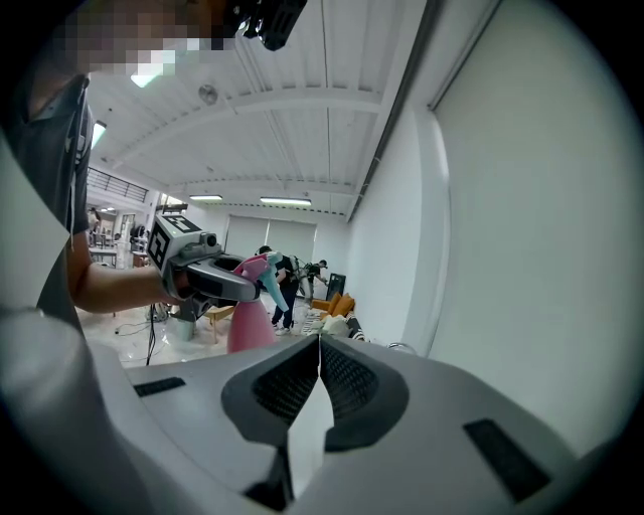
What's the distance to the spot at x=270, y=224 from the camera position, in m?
The depth is 4.434 m.

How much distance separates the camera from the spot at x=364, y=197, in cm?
Somewhere near 270.7 cm.

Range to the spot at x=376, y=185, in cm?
Maybe 182.4 cm.

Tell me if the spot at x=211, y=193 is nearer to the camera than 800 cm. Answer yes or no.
yes

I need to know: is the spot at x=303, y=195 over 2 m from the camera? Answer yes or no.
yes

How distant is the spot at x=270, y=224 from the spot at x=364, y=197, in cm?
Roughly 294.6 cm.

